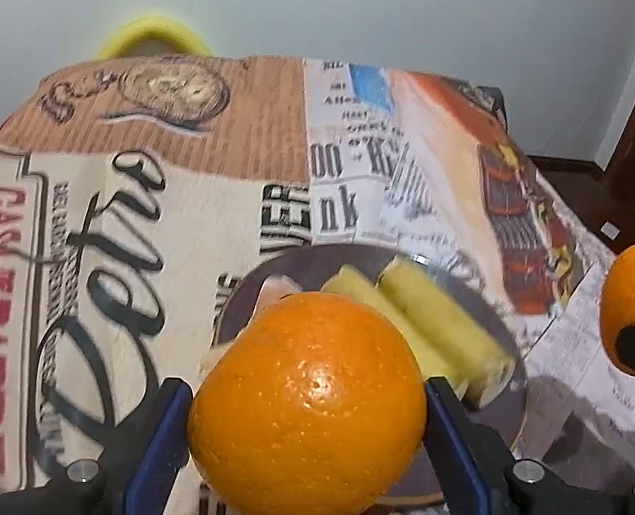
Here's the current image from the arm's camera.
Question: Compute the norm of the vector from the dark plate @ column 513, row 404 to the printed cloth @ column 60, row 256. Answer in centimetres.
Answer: 32.2 cm

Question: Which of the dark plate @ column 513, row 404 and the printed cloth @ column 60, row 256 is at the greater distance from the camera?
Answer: the printed cloth

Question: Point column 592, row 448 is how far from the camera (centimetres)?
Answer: 23.0 cm

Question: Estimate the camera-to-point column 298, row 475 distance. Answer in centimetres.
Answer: 8.8 cm

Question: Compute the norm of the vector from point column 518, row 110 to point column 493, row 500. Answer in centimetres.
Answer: 184.9 cm

